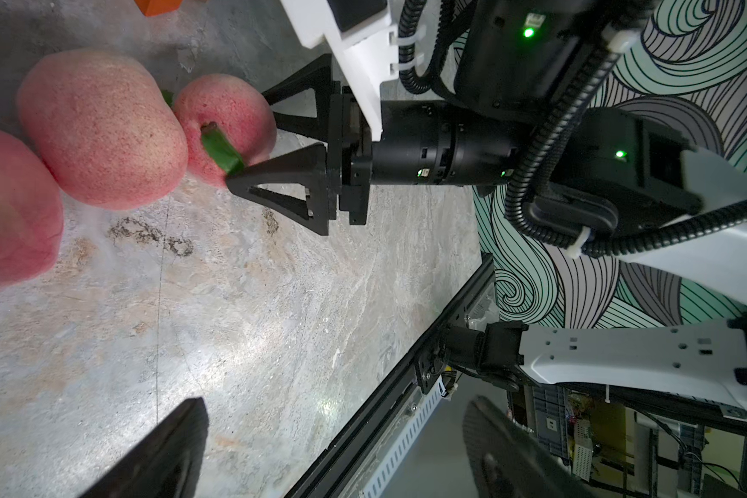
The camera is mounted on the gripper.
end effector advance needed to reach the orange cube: 0.20 meters
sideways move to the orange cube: left: 0.13 meters
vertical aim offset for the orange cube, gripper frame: up: 0.14 meters
